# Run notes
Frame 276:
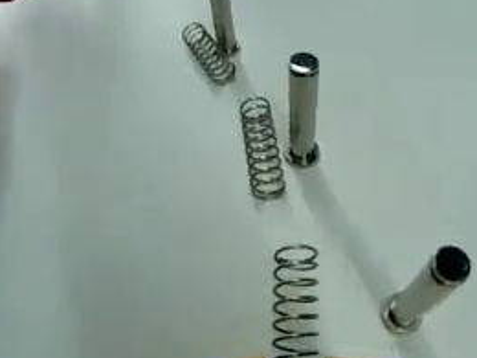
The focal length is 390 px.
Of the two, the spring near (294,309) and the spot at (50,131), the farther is the spot at (50,131).
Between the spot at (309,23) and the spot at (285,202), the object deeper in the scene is the spot at (309,23).
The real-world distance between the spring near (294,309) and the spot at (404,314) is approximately 43 mm.
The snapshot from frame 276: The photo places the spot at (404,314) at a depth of 122 mm.
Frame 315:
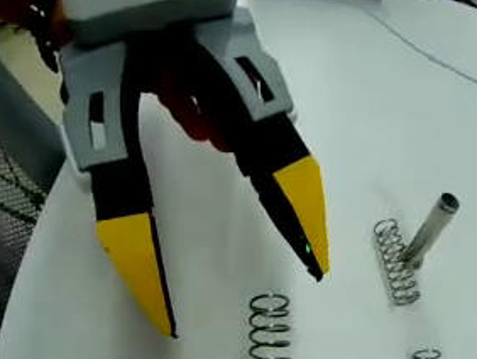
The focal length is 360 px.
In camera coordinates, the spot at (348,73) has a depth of 335 mm.
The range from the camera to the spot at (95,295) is 183 mm.
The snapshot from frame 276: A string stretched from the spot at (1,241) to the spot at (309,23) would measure 231 mm.
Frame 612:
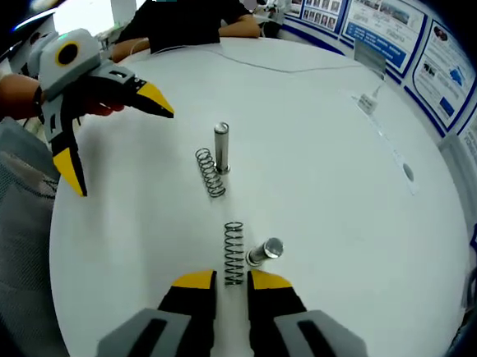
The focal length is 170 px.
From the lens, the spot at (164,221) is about 143 mm away.
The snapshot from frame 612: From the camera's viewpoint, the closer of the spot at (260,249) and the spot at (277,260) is the spot at (260,249).
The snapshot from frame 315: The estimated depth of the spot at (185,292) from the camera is 184 mm.
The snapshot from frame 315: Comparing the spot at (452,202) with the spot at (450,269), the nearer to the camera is the spot at (452,202).
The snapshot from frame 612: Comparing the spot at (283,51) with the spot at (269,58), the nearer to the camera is the spot at (269,58).
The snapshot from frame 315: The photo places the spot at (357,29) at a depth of 415 mm.
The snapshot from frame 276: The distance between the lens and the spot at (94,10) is 290 mm.
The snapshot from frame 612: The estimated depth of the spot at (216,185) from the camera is 164 mm.
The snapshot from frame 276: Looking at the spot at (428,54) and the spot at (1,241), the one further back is the spot at (428,54).
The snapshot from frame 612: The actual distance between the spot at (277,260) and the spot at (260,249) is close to 56 mm.
